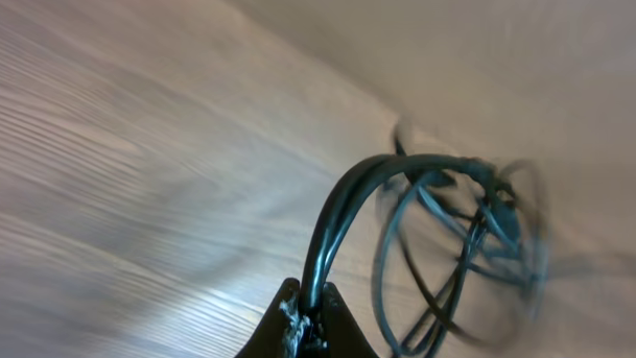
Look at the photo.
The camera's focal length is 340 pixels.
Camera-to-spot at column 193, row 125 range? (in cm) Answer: Around 43.9 centimetres
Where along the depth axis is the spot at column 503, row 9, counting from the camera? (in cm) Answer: Around 36.9 centimetres
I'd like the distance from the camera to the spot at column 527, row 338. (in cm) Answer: Around 60.8 centimetres
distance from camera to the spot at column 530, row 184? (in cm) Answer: Around 65.1 centimetres
